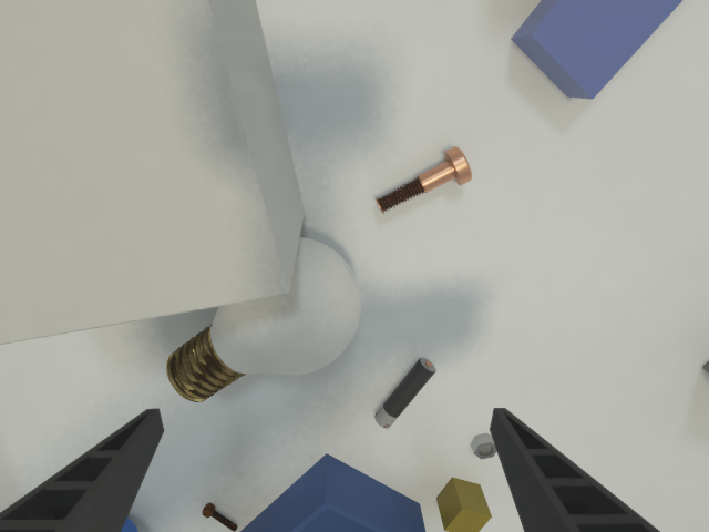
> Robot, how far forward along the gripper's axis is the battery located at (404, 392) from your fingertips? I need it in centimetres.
8.4cm
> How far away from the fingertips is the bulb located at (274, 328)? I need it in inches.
1.6in
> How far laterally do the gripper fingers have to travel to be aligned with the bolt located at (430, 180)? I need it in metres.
right by 0.039m
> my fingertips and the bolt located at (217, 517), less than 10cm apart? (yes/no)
no
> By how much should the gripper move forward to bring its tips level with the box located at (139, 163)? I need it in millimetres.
12mm
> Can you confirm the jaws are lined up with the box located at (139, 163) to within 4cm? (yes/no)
no
